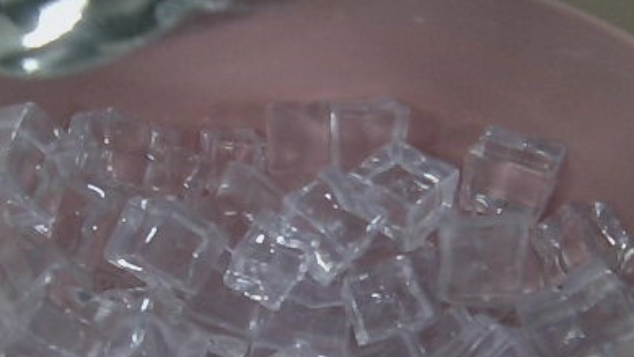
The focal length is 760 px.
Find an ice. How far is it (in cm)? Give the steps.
Position in the image: (509, 175)
Edge pixels: (465, 164), (553, 188)
Span in pixels = √((553 − 465)² + (188 − 164)²) = 91 px
Actual span ≈ 2.6 cm
Depth = focal length × actual span / span in pixels = 760 × 2.6 / 91 = 21.7 cm
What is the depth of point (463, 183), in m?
0.22
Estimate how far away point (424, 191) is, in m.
0.22
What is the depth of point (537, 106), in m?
0.23
